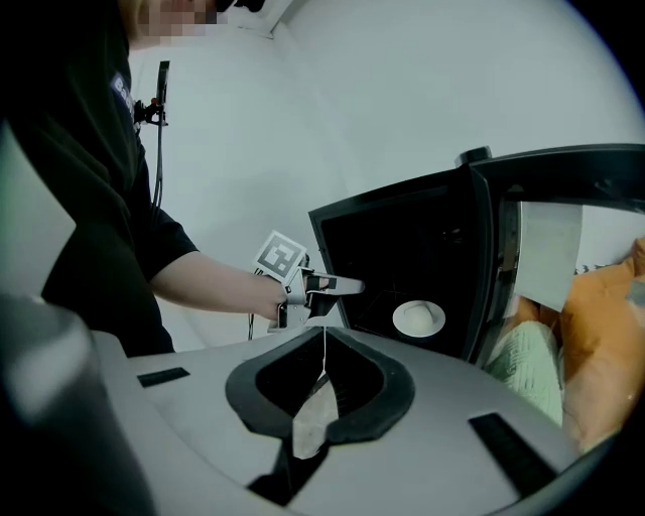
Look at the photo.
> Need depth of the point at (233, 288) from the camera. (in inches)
about 8.8 in
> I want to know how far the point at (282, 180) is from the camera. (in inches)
about 27.0 in
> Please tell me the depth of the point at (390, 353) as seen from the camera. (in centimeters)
about 6.7 cm
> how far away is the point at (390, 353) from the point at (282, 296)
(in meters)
about 0.195 m
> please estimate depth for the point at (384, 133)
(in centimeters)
about 55.9 cm
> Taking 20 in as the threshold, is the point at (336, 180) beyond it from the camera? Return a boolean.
true
